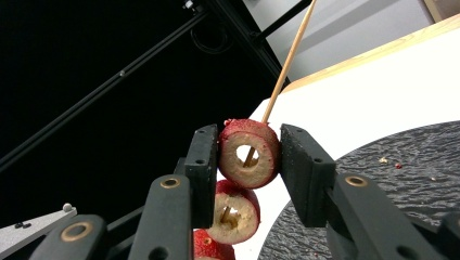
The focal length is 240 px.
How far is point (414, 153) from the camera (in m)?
0.163
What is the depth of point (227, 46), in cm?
154.7
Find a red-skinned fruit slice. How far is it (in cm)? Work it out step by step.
Location: (246, 132)
Opposite edges: (249, 119), (249, 187)
Span in pixels = 187 - 119 = 68 px
Actual span: about 2.6 cm
Distance from the camera = focal length * actual span / span in pixels = 240 * 2.6 / 68 = 9.2 cm
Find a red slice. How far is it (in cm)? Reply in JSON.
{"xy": [209, 249], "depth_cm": 11.4}
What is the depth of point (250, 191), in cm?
10.6
